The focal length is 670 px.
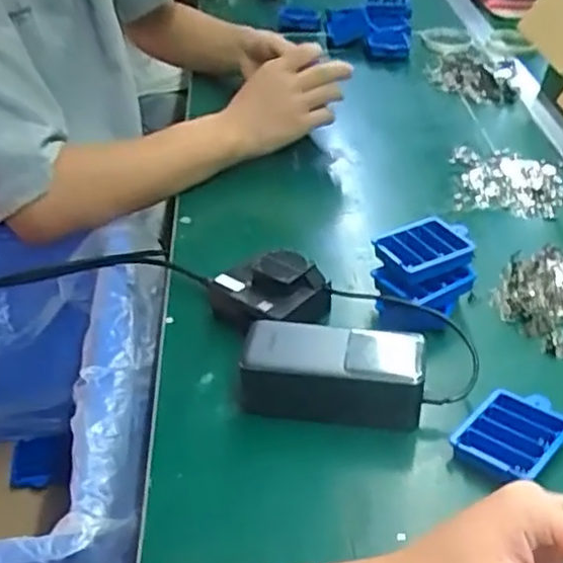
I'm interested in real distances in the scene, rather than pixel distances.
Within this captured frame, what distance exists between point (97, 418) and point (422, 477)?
0.234 m

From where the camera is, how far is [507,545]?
0.847ft

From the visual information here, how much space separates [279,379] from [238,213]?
32.3 centimetres

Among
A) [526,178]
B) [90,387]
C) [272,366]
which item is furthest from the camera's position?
[526,178]

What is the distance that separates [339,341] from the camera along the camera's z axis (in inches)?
18.69

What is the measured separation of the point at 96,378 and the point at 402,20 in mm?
845

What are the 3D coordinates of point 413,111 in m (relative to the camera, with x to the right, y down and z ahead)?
(0.177, -0.211, 0.926)

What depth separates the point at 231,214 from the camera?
75.7cm

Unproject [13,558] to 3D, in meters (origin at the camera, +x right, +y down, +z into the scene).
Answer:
(-0.158, 0.165, 0.395)

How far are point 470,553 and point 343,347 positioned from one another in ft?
0.724

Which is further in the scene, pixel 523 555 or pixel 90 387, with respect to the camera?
pixel 90 387

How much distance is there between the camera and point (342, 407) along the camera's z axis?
0.471m

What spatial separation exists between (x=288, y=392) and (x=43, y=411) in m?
0.429

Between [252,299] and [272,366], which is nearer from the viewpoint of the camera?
[272,366]

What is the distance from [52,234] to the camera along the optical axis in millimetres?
689

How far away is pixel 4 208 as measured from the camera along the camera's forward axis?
0.657m

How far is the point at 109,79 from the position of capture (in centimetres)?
85.8

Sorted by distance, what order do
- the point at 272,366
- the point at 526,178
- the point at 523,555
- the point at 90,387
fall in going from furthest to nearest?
the point at 526,178
the point at 90,387
the point at 272,366
the point at 523,555

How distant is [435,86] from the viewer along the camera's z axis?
0.996 metres

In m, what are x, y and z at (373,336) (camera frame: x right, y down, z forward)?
(0.067, 0.041, 0.484)

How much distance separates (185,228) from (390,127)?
13.23 inches

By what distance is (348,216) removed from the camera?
0.756 meters

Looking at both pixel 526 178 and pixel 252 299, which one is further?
pixel 526 178
